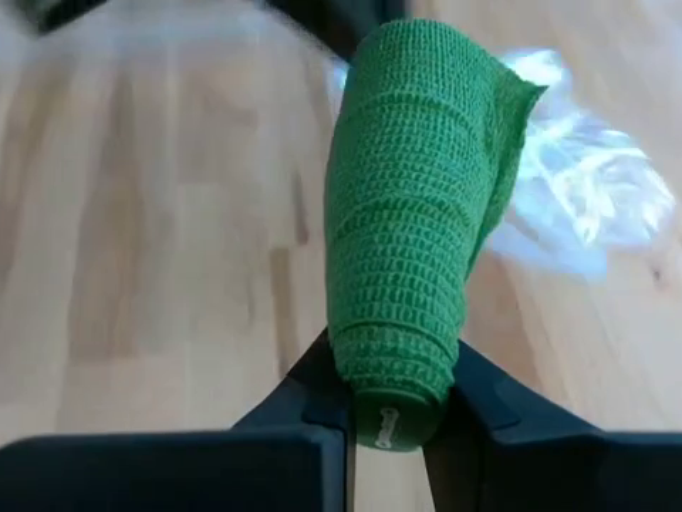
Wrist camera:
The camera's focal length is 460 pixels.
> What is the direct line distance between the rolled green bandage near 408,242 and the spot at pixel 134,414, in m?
0.159 meters
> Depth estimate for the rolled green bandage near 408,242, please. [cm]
8.1 centimeters
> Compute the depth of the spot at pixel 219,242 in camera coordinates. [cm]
22.6 centimeters
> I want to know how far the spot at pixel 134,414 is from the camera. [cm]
18.8 centimeters
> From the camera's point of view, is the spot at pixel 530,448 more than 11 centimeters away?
no
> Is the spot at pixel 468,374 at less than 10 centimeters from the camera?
yes
